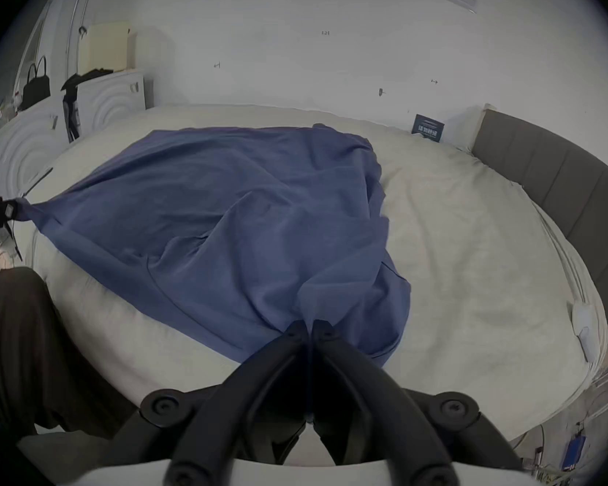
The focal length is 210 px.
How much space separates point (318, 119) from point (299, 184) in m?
0.60

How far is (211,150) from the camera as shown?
1.132ft

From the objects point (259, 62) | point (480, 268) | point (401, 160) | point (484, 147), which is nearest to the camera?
point (480, 268)

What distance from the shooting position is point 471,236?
0.26 meters

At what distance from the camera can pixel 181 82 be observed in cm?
98.5

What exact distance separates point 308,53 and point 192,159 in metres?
1.00

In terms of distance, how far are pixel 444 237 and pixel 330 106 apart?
3.410ft

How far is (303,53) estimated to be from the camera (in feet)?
2.62

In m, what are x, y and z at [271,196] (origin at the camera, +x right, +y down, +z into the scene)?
(-0.040, -0.056, 0.244)

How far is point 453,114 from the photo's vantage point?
0.80m

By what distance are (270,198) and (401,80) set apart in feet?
3.63

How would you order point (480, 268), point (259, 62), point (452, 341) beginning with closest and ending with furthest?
point (452, 341) < point (480, 268) < point (259, 62)

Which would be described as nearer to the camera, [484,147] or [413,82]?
[484,147]

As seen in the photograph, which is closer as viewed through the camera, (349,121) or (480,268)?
(480,268)

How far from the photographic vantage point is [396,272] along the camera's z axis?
0.20 m

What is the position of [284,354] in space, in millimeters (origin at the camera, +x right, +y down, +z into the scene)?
(-9, 46, 78)

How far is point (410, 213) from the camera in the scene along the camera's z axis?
0.912 ft

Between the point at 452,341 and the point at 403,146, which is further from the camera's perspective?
the point at 403,146

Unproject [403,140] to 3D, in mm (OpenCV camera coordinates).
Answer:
(366, -379, 647)

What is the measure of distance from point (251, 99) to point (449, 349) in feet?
4.50

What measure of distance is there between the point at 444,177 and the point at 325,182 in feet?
1.12

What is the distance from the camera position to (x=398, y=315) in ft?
0.50

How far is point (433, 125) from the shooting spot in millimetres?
883
